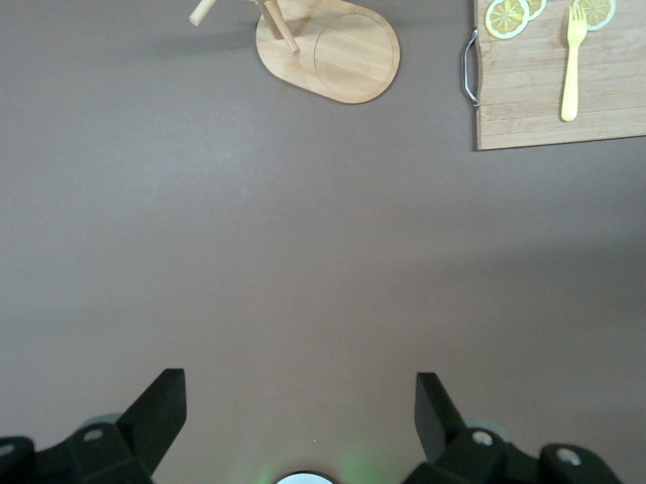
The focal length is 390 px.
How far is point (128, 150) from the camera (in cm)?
62.6
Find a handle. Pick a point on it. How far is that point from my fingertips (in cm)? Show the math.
Where the fingertips would meet: pixel (301, 394), depth ≈ 16.4 cm
Handle: pixel (570, 91), depth ≈ 57.3 cm
Forward = object depth − fingertip depth = 57.3 − 16.4 = 40.9 cm
Right of the fingertips ≈ 37.2 cm
Down from the fingertips ≈ -29.2 cm
Total distance = √(forward² + right² + down²) = √(40.9² + 37.2² + (-29.2)²) = 62.5 cm
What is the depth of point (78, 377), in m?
0.699
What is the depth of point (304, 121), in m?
0.612
